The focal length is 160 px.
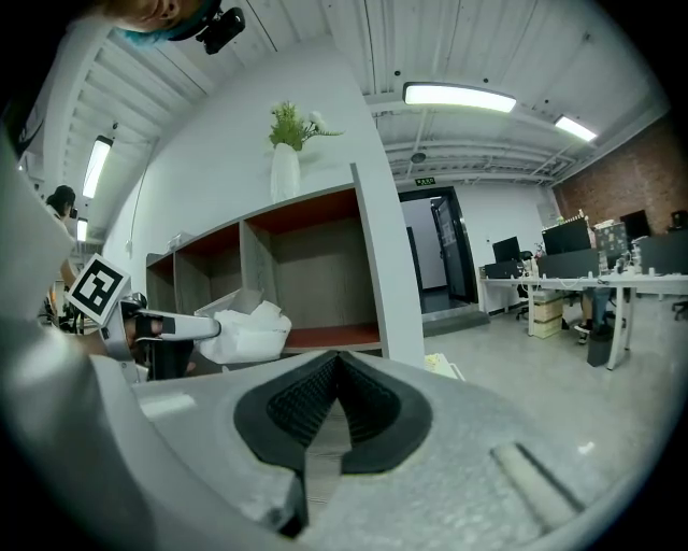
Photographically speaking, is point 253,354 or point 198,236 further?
point 198,236

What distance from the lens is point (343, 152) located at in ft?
1.295

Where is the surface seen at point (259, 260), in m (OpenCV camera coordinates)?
(-0.191, -0.030, 0.345)

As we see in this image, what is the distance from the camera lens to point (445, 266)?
326.7cm

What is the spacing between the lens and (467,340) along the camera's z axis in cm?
201.5

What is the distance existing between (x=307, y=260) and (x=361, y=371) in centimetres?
35.4

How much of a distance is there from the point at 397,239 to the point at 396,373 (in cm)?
34.2

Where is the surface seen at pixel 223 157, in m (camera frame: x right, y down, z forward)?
(-0.475, -0.459, 0.469)

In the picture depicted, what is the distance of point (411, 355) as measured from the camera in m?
0.358

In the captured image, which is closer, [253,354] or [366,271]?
[253,354]

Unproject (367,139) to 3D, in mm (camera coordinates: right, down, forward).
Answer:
(67, -386, 385)

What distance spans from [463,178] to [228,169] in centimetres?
337.5

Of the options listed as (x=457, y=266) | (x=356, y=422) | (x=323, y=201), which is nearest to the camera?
(x=356, y=422)

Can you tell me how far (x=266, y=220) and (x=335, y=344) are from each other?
290 mm

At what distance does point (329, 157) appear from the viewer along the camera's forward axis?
400mm

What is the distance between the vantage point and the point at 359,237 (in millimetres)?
385

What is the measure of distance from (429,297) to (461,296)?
72.4 centimetres

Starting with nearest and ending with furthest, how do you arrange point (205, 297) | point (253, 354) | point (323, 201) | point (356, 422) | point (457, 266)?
point (356, 422), point (253, 354), point (323, 201), point (205, 297), point (457, 266)

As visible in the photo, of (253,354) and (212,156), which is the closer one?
(253,354)

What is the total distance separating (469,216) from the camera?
2454mm

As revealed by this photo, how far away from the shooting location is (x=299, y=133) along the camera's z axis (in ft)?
1.054

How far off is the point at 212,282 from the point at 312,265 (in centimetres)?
38.3

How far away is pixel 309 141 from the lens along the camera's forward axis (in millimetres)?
413
